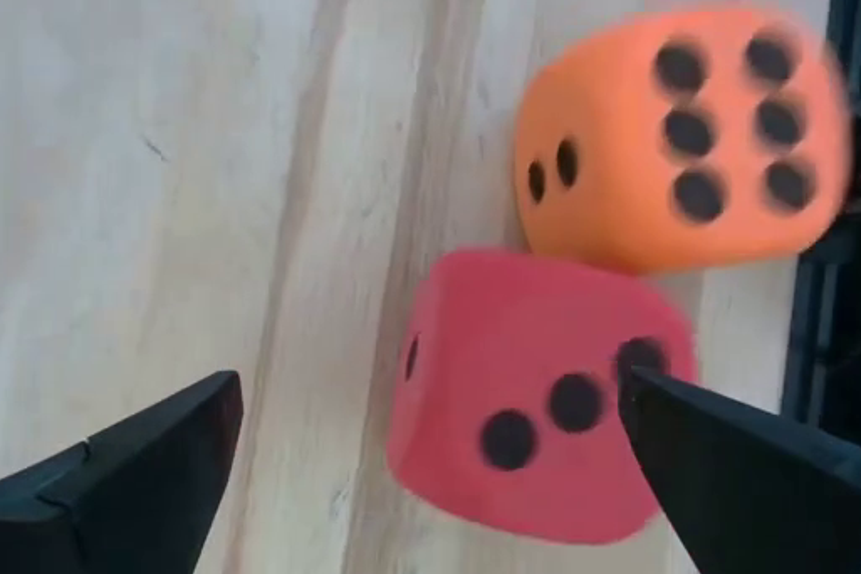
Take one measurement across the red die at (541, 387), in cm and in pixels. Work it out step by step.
Real size ≈ 7.9 cm
Edge pixels: (504, 530), (574, 264)
Size in the image = √((574 - 504)² + (530 - 264)²) = 275 px
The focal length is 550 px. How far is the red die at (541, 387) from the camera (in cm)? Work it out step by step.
Depth = focal length × real size / size in the image = 550 × 7.9 / 275 = 15.8 cm
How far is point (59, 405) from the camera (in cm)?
21.2
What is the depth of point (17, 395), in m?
0.21
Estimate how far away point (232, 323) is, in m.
0.22
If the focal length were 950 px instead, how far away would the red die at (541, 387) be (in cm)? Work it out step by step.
Depth = focal length × real size / size in the image = 950 × 7.9 / 275 = 27.3 cm
